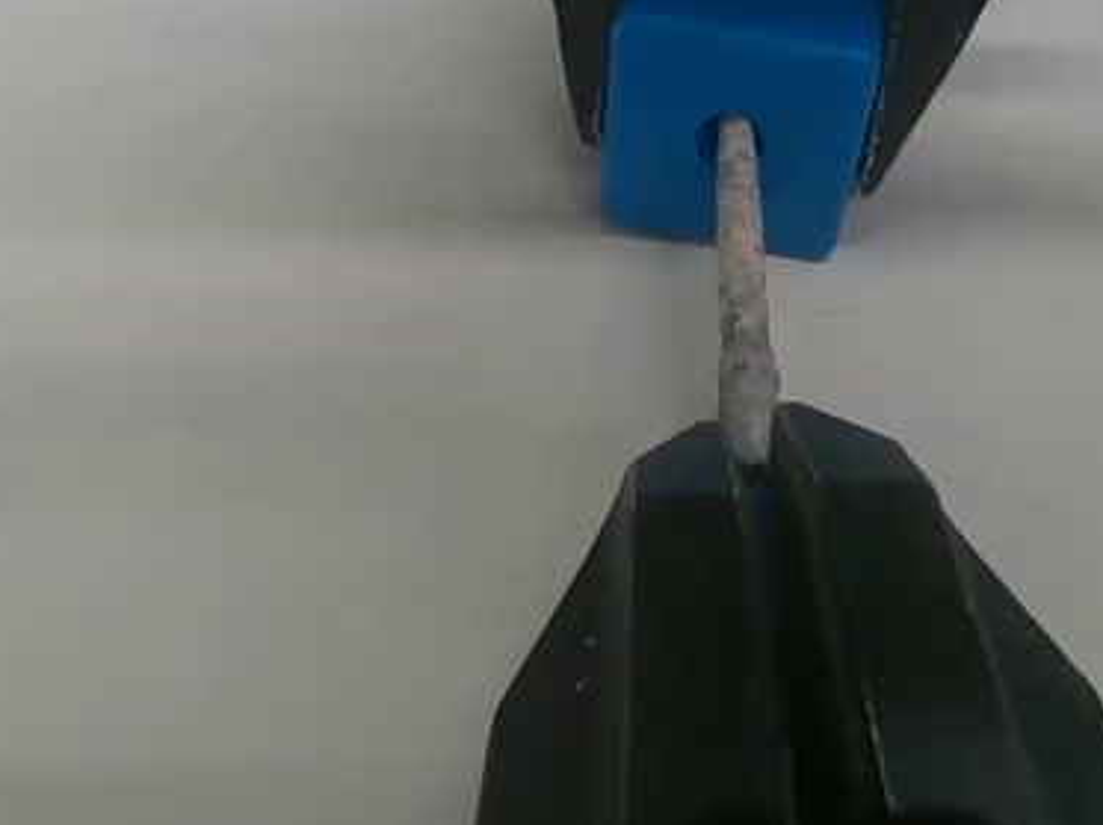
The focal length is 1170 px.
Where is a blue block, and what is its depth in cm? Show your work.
Location: (755, 13)
Edge pixels: (614, 59), (874, 101)
Size in the image = sqrt((874 - 614)**2 + (101 - 59)**2) = 263 px
Actual size ~ 2.8 cm
Depth = focal length * actual size / size in the image = 1170 * 2.8 / 263 = 12.5 cm
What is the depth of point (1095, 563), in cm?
10.7
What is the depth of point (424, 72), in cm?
16.5
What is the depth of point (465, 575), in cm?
10.5
